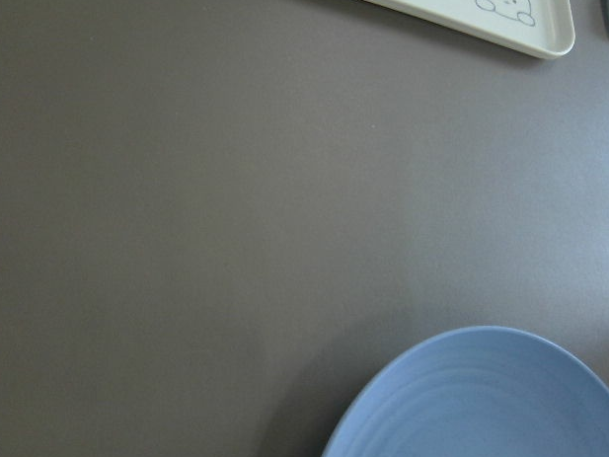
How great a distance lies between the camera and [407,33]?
0.328 metres

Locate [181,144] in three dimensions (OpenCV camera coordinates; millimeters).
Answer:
(-67, -45, 248)

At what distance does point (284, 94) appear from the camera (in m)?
0.279

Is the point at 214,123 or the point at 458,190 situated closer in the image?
the point at 214,123

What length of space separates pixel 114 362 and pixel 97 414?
0.073 ft

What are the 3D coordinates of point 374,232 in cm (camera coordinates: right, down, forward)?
(4.2, 0.2, 27.5)

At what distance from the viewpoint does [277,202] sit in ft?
0.849

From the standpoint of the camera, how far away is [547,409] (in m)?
0.274

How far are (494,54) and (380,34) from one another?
0.099 meters

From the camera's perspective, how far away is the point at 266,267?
0.807 feet

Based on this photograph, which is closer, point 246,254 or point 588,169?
point 246,254

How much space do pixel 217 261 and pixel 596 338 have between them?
0.857 ft

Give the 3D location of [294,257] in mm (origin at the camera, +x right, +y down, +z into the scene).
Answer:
(-5, 16, 253)

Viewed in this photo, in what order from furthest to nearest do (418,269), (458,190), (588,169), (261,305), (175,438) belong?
1. (588,169)
2. (458,190)
3. (418,269)
4. (261,305)
5. (175,438)

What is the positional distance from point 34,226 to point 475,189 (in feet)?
0.859

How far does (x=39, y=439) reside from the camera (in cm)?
19.1

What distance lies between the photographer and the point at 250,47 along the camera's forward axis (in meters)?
0.279

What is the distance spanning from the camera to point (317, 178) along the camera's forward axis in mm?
271

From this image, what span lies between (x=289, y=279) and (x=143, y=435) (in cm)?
10.1

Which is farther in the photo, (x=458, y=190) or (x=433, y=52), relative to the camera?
(x=433, y=52)

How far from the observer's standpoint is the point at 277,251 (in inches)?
9.88

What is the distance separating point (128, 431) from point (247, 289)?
84 mm

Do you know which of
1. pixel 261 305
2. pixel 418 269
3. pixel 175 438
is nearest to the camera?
pixel 175 438
